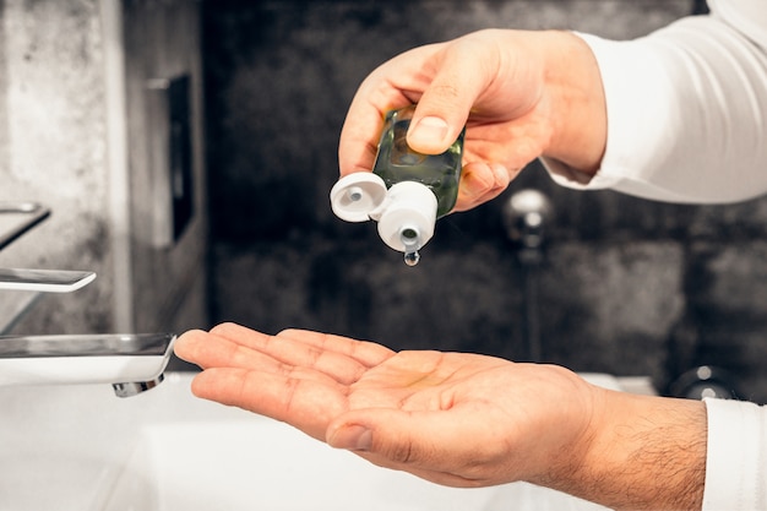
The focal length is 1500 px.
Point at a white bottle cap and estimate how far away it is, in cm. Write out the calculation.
Pixel: (387, 208)
Opposite edges: (333, 186), (433, 227)
Span in pixels = sqrt((433 - 333)^2 + (227 - 186)^2) = 108 px
Real span ≈ 4.6 cm
Depth = focal length * real span / span in pixels = 1500 * 4.6 / 108 = 63.9 cm
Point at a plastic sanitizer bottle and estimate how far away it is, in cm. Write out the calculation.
Pixel: (402, 189)
Opposite edges: (379, 234), (462, 131)
Span in pixels = sqrt((462 - 379)^2 + (234 - 131)^2) = 132 px
Real span ≈ 5.8 cm
Depth = focal length * real span / span in pixels = 1500 * 5.8 / 132 = 65.9 cm
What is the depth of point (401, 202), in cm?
64.0
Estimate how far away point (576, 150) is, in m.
0.865
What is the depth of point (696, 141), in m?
0.874
